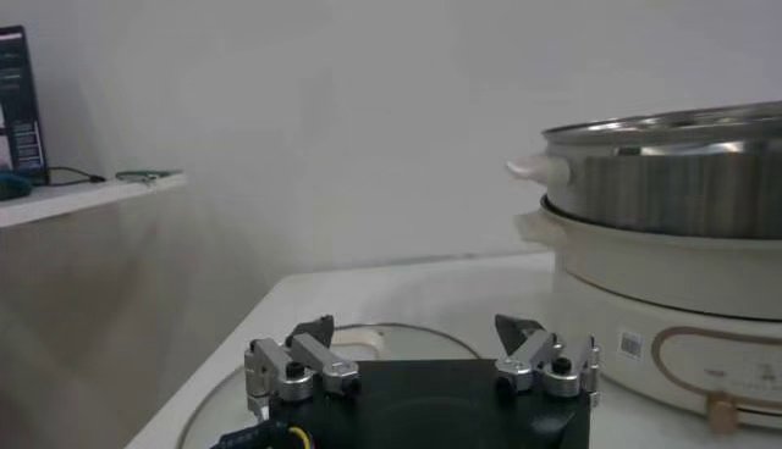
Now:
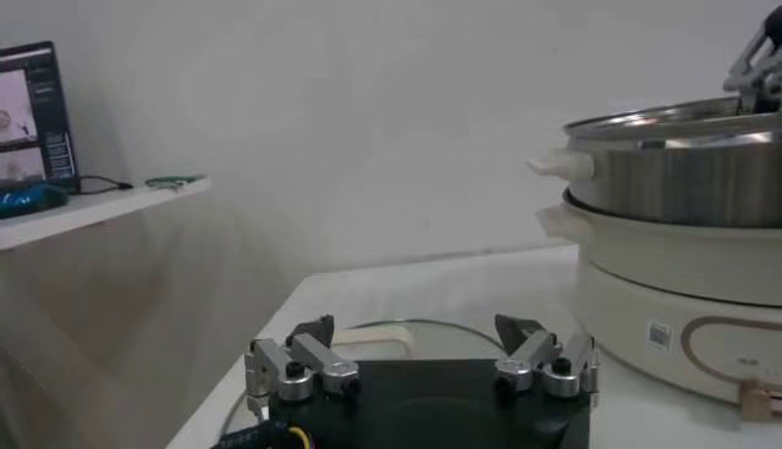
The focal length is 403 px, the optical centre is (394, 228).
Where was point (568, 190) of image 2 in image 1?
[546, 196]
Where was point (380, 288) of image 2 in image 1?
[357, 291]
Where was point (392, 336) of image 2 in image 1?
[363, 340]
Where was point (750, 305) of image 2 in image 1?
[721, 316]
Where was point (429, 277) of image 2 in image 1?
[408, 281]
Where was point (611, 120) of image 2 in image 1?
[591, 127]
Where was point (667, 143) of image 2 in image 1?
[643, 150]
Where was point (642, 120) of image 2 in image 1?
[621, 128]
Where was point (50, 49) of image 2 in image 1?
[21, 34]
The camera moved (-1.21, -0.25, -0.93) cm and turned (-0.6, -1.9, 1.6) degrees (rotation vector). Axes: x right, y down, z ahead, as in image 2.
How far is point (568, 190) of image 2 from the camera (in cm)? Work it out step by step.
Match in image 1: (546, 196)
Lens distortion: small
Without the rotation = (546, 196) rotated by (0.6, 1.9, -1.6) degrees = (561, 187)
Shift in x = 561 − 568 = -7 px, too small to triangulate
Depth ≈ 41.5 cm
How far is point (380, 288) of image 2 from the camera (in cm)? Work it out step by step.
Match in image 1: (357, 291)
Lens distortion: small
Without the rotation = (357, 291) rotated by (0.6, 1.9, -1.6) degrees = (372, 287)
Shift in x = 372 − 380 = -8 px, too small to triangulate
Depth ≈ 64.9 cm
